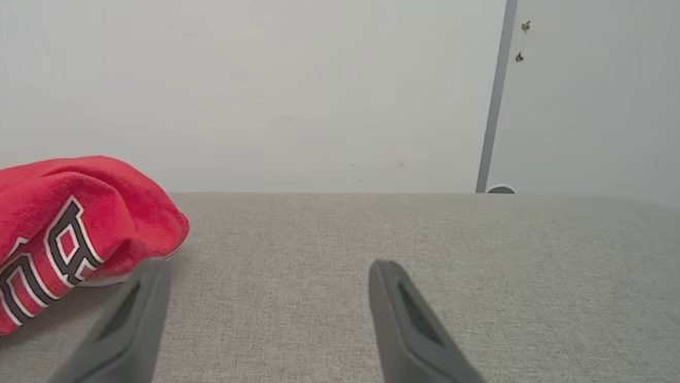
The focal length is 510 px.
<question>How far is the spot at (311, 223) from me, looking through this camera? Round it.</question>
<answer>around 42 cm</answer>
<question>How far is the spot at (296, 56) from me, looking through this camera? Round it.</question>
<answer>around 62 cm</answer>
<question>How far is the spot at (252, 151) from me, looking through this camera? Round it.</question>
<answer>around 67 cm</answer>
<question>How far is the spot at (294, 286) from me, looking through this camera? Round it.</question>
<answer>around 34 cm</answer>
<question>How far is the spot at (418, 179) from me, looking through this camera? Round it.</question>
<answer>around 70 cm</answer>
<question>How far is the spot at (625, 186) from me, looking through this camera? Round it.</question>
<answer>around 79 cm</answer>
